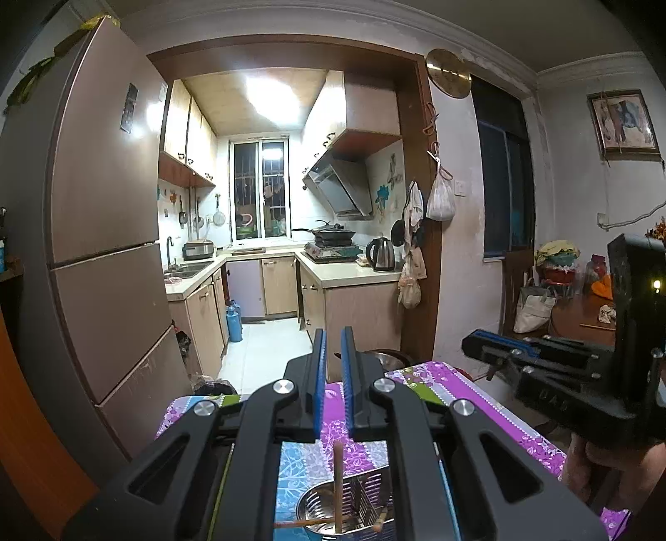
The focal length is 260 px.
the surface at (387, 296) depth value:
61 inches
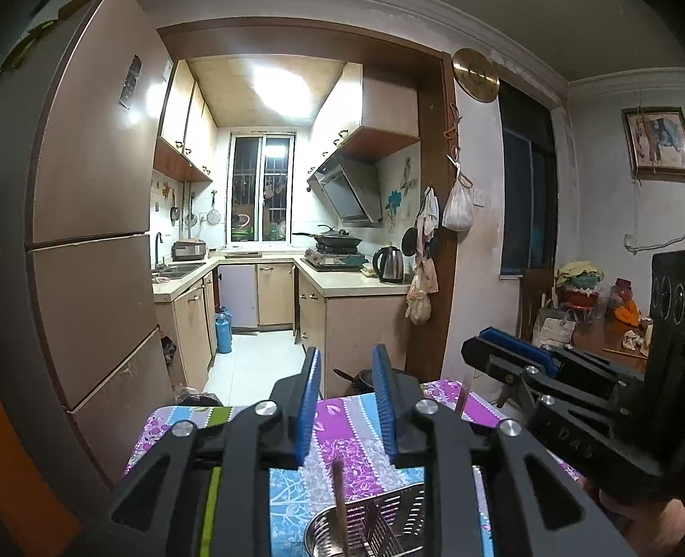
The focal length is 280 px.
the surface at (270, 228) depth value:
127 inches
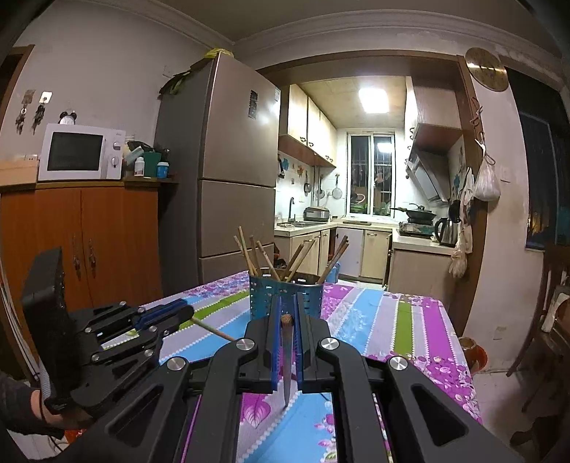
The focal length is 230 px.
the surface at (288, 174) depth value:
112 inches
